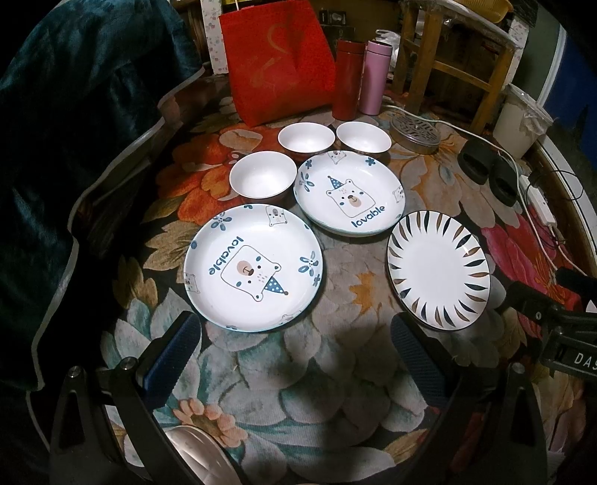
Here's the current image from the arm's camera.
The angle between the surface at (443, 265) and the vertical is 89 deg.
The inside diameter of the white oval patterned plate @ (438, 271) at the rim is 18.3 cm.
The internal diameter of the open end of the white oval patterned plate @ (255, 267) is 17.6 cm.
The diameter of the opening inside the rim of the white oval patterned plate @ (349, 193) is 17.7 cm.
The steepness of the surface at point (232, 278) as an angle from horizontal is 0 deg.
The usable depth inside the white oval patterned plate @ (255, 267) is 2.8 cm.
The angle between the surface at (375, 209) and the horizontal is 1 deg.
